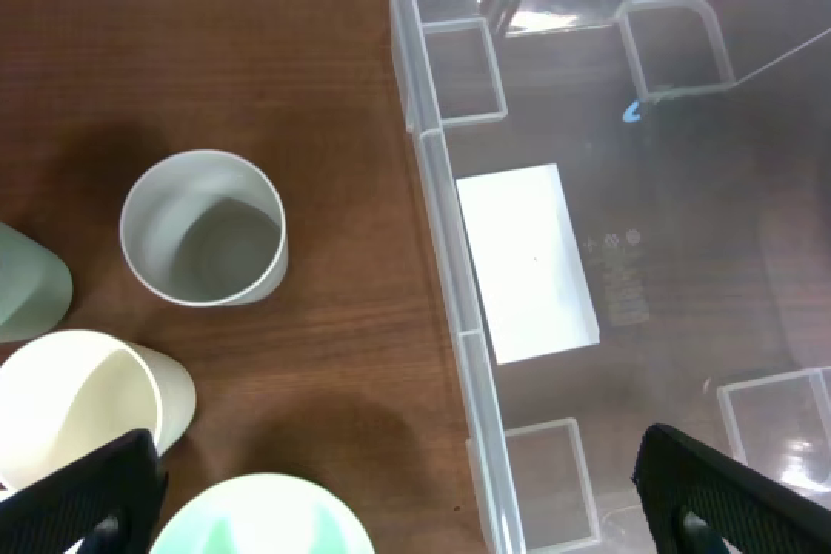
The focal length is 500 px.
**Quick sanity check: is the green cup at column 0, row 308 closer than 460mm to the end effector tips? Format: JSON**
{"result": true}

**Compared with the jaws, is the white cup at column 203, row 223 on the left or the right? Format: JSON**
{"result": "left"}

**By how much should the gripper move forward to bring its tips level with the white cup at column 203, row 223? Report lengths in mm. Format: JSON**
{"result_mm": 218}

